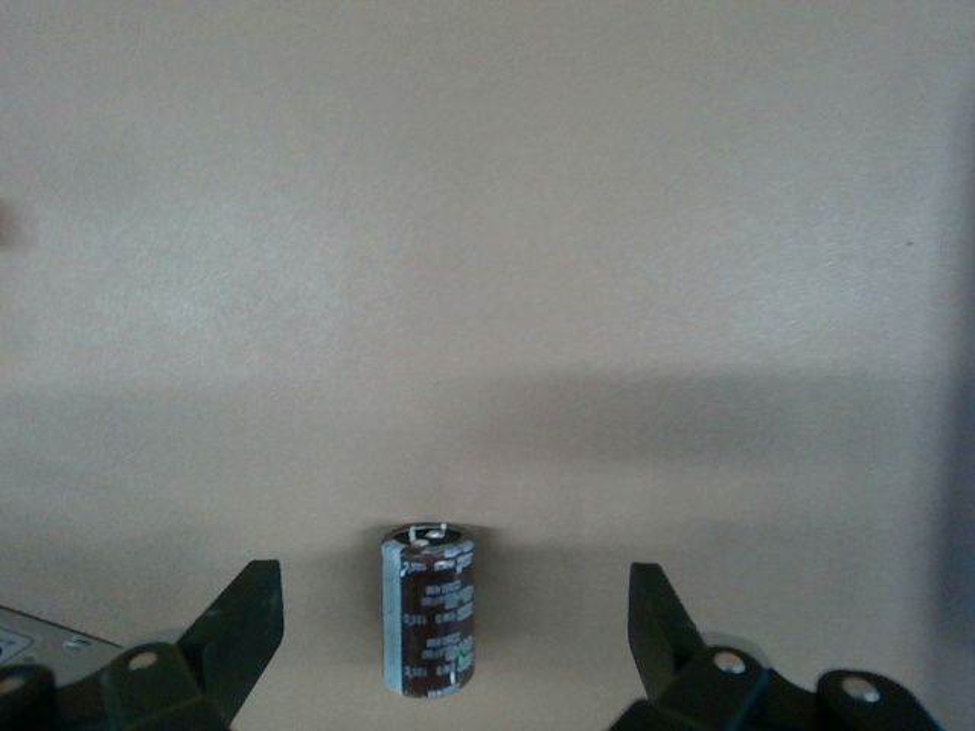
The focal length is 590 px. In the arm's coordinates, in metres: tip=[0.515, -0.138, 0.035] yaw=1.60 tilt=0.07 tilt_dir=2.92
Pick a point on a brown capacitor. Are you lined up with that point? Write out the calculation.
Brown capacitor: at (427, 609)
Where the gripper would land: (457, 576)
Gap right in the image ≈ -0.009 m
Gap up in the image ≈ -0.010 m
Image right, in the arm's axes = (cos(yaw), sin(yaw)) = (cos(1.60), sin(1.60)) = (-0.029, 1.000)
Image up, in the arm's axes = (-sin(yaw), cos(yaw)) = (-1.000, -0.029)
Move = gap right × image right + gap up × image up = -0.009 × (-0.029, 1.000) + (-0.010) × (-1.000, -0.029) = (0.010, -0.009) m
Goal = tip + move = (0.515, -0.138) + (0.010, -0.009) = (0.525, -0.147) m
Distance to move = √(0.010² + (-0.009)²) = 0.013 m
Lined up (within 0.02 m)? 0.013 < 0.02, so yes
